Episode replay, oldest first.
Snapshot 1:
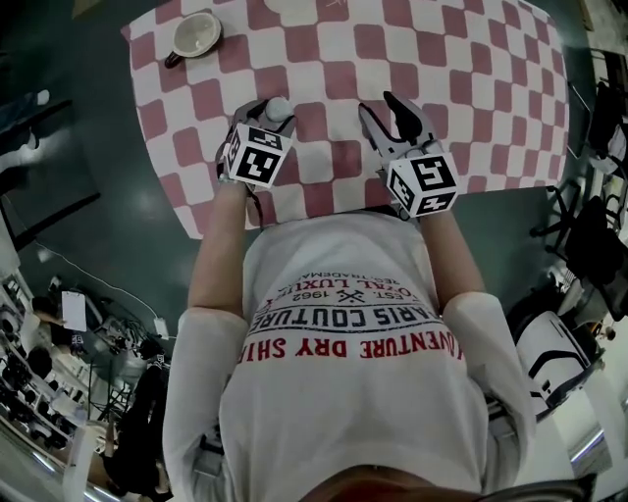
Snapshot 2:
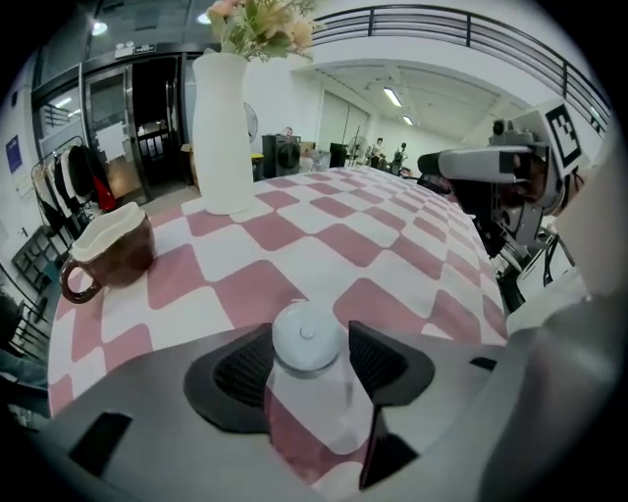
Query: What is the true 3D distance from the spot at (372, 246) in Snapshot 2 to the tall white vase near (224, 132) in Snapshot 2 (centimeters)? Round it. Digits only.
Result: 26
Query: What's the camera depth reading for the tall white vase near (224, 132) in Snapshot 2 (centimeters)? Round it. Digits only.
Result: 15
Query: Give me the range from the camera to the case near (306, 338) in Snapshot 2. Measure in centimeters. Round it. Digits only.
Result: 9
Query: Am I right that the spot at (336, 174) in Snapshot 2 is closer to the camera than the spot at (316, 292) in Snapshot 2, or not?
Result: No.
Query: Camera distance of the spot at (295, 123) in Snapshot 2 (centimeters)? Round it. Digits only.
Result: 271
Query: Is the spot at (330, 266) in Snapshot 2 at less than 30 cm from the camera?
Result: Yes.
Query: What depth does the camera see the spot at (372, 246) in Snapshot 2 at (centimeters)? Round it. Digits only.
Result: 20
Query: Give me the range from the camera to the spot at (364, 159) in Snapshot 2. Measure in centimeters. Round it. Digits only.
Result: 473
